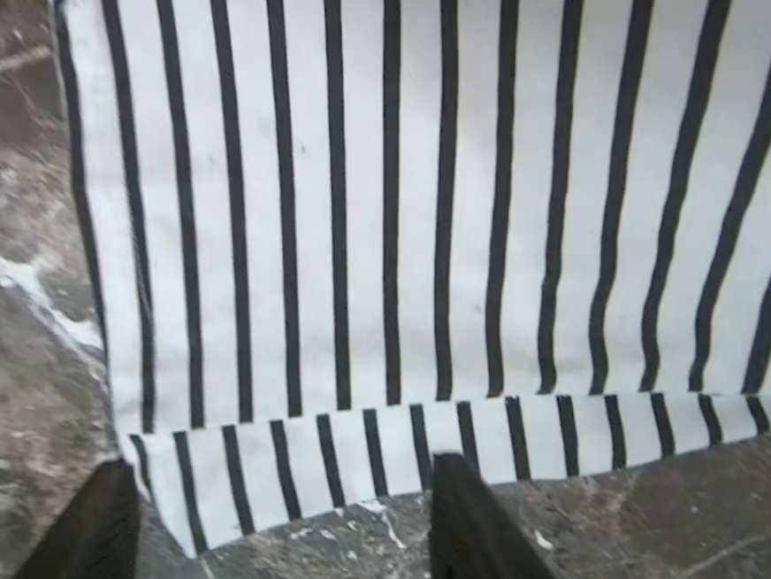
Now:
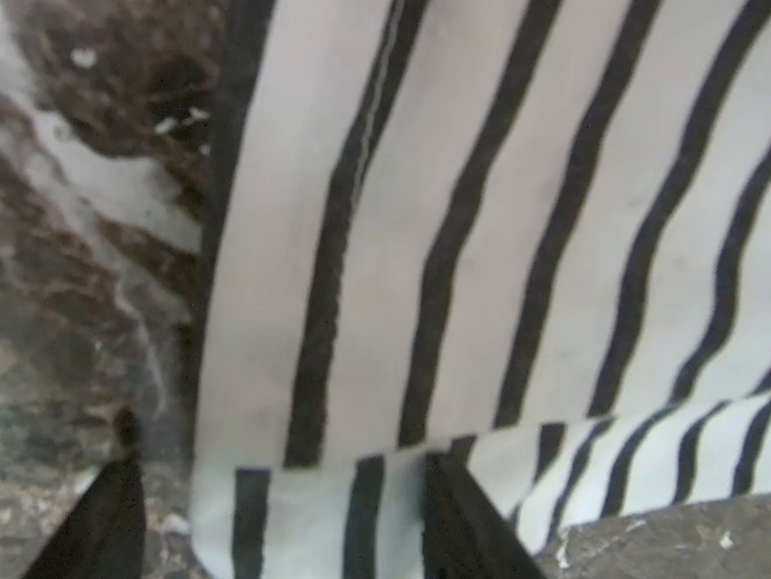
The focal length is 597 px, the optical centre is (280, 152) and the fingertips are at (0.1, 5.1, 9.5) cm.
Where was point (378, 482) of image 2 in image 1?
[235, 440]
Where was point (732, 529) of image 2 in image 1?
[540, 529]
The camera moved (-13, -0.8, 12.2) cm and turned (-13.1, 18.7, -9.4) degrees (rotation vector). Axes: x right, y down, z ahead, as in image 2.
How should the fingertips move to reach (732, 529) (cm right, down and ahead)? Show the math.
Same point in image 1: (540, 529)
Lens distortion: small
Without the rotation = (540, 529) rotated by (13.1, -18.7, 9.4) degrees = (273, 359)
Disparity in x = 273 - 732 = -459 px
Pixels from centre = 273 - 280 = -7 px
Depth = (focal length × move right - pixels from centre × move ahead) / disparity = (597 × (-13) - (-7) × 12.2) / (-459) = (-7761 - (-85.4)) / (-459) = -7675.6 / (-459) = 16.7 cm
Right of the camera ≈ 12.7 cm
Down from the camera ≈ 9.9 cm
From the fingertips = (right, down, depth) - fingertips = (12.7, 9.9, 16.7) - (0.1, 5.1, 9.5) = (12.6, 4.8, 7.2) cm
Between the fingers? no
